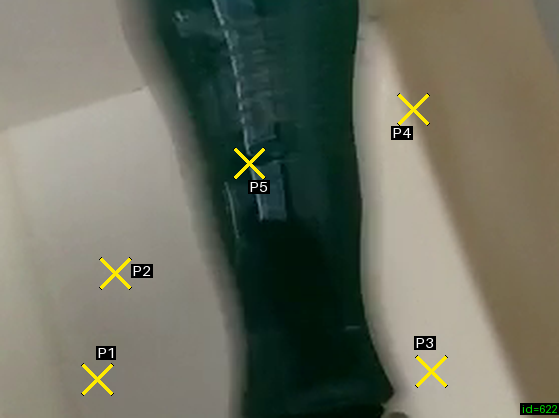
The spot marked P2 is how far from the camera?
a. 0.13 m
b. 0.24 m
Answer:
b
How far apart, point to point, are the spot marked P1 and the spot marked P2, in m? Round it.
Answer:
0.03 m
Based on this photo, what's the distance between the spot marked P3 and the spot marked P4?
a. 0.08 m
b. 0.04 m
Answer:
a
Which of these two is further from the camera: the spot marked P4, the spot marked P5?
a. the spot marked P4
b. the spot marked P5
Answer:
a
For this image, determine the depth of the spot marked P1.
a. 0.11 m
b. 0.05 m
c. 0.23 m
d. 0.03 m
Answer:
c
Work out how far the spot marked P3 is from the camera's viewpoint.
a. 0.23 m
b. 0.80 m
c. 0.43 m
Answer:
a
